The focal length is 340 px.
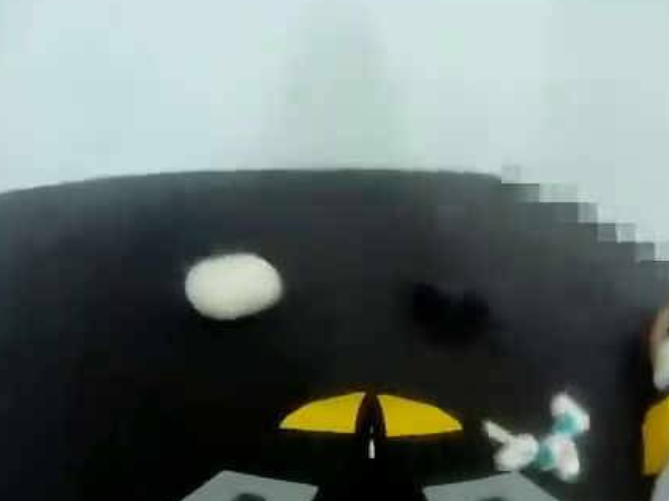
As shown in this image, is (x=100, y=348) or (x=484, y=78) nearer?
(x=100, y=348)

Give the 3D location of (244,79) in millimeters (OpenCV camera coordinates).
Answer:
(-137, -244, 430)

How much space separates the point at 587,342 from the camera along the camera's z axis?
0.208 m

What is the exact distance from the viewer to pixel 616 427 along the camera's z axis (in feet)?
0.430

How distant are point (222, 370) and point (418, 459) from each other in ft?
0.403

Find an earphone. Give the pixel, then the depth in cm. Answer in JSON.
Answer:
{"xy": [540, 440], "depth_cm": 12.3}

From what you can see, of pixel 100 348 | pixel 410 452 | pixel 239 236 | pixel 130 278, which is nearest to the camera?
pixel 410 452

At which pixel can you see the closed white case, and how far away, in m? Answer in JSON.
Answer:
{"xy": [233, 285], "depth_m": 0.197}

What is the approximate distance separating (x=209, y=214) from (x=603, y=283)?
452 millimetres

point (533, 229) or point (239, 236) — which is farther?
point (533, 229)

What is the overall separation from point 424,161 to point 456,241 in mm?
316

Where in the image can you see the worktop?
[46,373]

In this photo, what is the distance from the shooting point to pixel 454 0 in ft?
1.485

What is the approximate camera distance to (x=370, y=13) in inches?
16.99

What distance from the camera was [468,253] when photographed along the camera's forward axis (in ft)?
1.079

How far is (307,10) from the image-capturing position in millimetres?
402

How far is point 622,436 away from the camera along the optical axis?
123mm

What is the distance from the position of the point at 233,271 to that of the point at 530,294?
25.0 centimetres

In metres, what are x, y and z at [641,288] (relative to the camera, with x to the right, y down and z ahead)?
(0.397, 0.055, 0.300)

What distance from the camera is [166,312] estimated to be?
19.7cm
